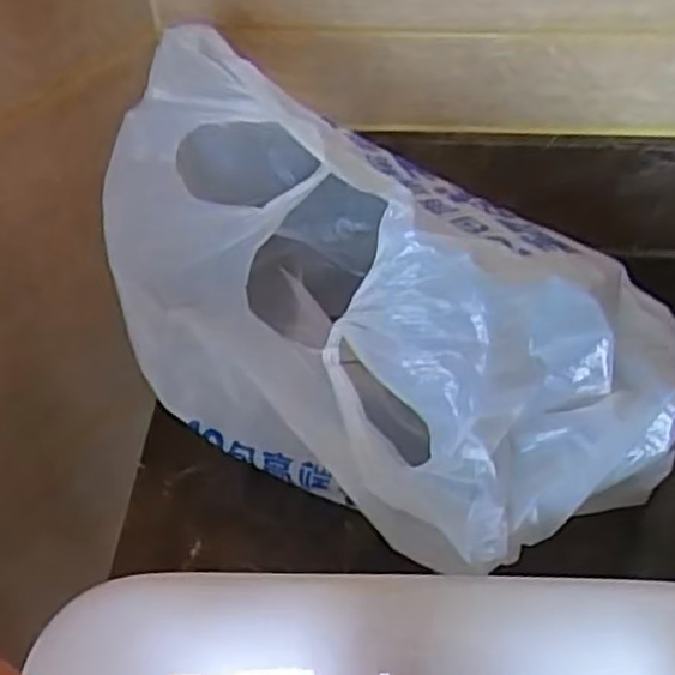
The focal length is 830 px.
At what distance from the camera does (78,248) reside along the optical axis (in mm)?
652

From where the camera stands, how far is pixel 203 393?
51.3 cm

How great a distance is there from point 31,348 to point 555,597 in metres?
0.453

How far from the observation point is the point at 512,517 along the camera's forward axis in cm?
41.2

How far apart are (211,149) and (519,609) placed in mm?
337

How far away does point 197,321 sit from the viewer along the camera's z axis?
529 mm

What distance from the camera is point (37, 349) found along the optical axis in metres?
0.660

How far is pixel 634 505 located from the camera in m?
0.511

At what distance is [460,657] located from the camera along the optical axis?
0.390 meters

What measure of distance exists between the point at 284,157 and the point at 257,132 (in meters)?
0.031

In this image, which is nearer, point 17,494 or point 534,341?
point 534,341

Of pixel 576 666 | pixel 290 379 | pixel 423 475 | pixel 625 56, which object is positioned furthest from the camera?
pixel 625 56

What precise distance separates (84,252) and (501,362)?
0.392 m

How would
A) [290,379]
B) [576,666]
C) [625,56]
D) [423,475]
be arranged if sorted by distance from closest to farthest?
[576,666] → [423,475] → [290,379] → [625,56]

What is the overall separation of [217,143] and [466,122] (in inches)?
8.44

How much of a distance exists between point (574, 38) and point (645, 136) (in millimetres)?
95

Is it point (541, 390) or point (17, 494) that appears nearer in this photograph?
point (541, 390)

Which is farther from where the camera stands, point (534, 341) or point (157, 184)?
point (157, 184)

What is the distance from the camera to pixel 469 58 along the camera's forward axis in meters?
0.630

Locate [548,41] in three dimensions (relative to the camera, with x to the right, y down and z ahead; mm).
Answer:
(151, -211, 615)

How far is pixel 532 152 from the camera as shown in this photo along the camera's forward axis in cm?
66.0

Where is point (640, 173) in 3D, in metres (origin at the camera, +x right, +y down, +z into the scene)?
(0.235, -0.126, 0.657)

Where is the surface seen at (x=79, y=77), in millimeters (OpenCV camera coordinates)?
(-188, -188, 619)
